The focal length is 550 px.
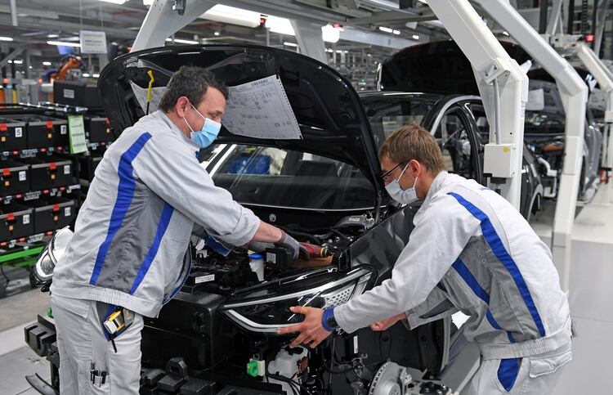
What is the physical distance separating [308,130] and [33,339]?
5.35ft

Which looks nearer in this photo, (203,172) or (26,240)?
(203,172)

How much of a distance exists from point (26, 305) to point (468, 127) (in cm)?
397

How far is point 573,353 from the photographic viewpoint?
370 cm

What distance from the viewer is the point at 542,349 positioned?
184cm

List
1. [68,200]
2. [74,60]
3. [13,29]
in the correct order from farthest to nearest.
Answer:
[74,60] > [13,29] > [68,200]

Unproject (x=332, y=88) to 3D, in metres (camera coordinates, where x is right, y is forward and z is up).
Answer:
(0.11, 2.40, 0.47)

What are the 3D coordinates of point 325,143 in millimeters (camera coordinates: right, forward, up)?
(95, 2725, 267)

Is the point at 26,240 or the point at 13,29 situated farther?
the point at 13,29

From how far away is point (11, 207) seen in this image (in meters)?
5.44

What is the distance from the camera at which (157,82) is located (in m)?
2.70

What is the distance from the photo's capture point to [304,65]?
91.4 inches

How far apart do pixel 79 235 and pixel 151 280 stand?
33 cm

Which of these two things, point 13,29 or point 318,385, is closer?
point 318,385

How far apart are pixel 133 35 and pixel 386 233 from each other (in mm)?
6799

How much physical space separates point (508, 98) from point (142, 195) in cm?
218

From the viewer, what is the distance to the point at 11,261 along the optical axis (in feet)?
17.7

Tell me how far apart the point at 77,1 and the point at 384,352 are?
6.52 m

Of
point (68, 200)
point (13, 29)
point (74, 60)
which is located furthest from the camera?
point (74, 60)

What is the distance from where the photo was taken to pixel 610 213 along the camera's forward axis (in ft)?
27.2

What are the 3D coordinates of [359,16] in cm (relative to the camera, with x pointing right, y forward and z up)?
(47, 486, 160)

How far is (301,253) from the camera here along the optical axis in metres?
2.48

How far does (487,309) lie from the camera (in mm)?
1889
